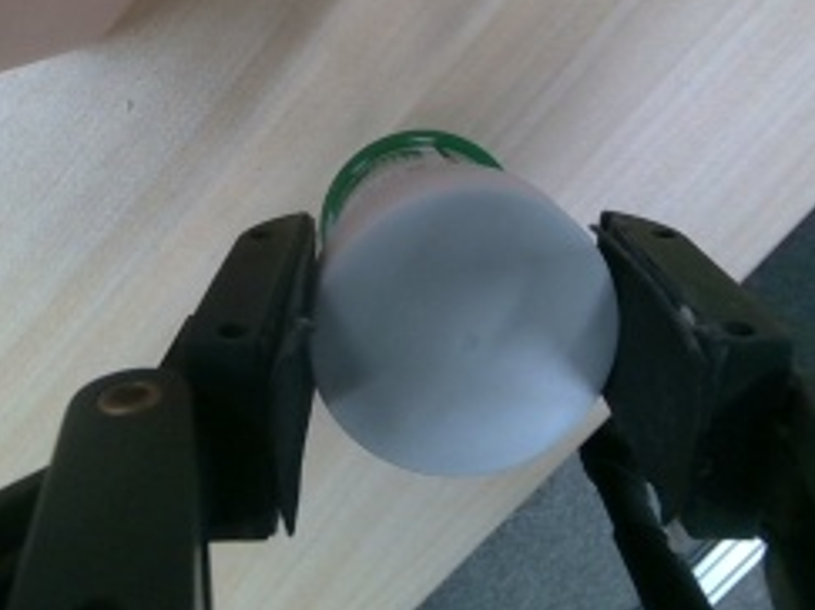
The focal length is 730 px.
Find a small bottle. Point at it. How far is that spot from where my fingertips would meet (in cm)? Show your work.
Where the fingertips would meet: at (448, 273), depth ≈ 11.4 cm
Small bottle: at (467, 299), depth ≈ 9.0 cm
Ahead = object depth - fingertip depth = 9.0 - 11.4 = -2.4 cm
Right of the fingertips ≈ 0.0 cm
Down from the fingertips ≈ 0.2 cm
Total distance = sqrt(ahead^2 + right^2 + down^2) = sqrt((-2.4)^2 + 0.0^2 + 0.2^2) = 2.4 cm
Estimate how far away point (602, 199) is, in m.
0.201
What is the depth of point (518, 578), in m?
1.001
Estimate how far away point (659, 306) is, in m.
0.082
